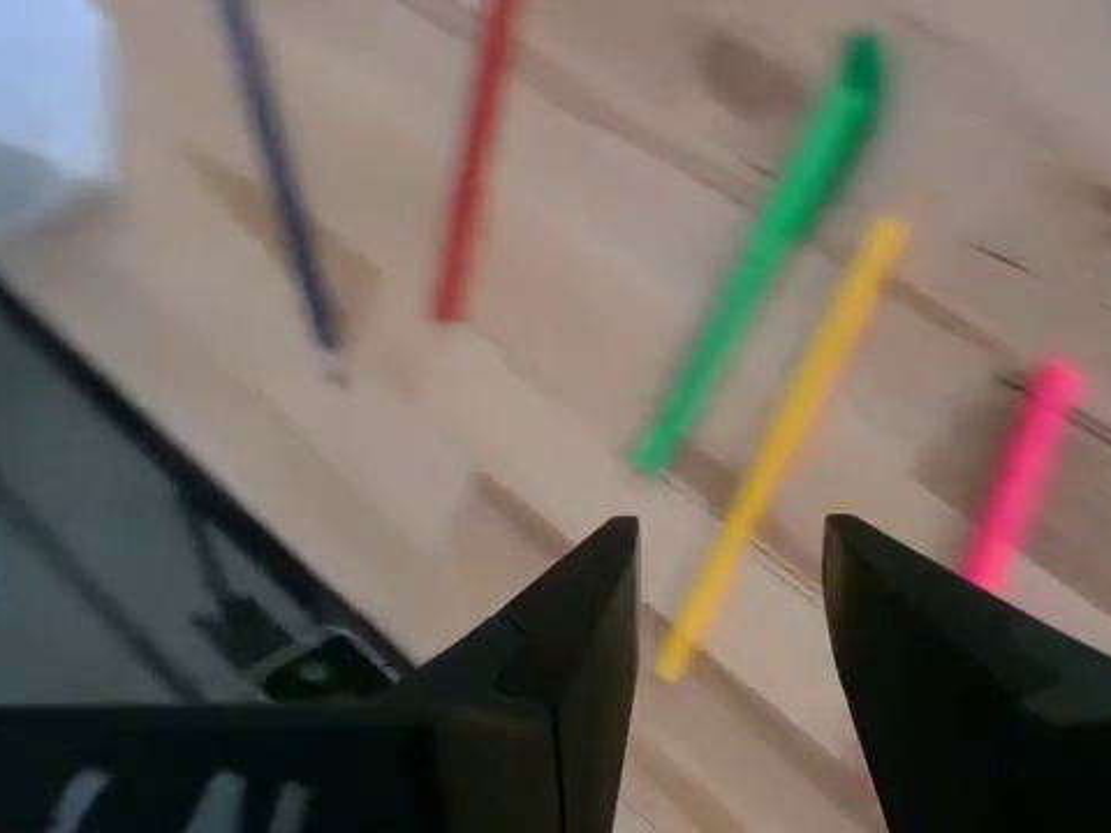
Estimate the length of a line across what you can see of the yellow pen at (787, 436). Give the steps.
Physical span ~ 16.2 cm
Edges: (667, 682), (894, 219)
Span in the image = sqrt((894 - 667)**2 + (682 - 219)**2) = 516 px
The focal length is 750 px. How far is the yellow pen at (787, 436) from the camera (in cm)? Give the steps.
Distance from the camera = focal length * physical span / span in the image = 750 * 16.2 / 516 = 23.5 cm
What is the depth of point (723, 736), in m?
0.250
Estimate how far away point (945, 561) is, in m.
0.211
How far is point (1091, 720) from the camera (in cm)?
5.4
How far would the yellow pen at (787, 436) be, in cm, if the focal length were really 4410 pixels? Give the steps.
Distance from the camera = focal length * physical span / span in the image = 4410 * 16.2 / 516 = 138.5 cm
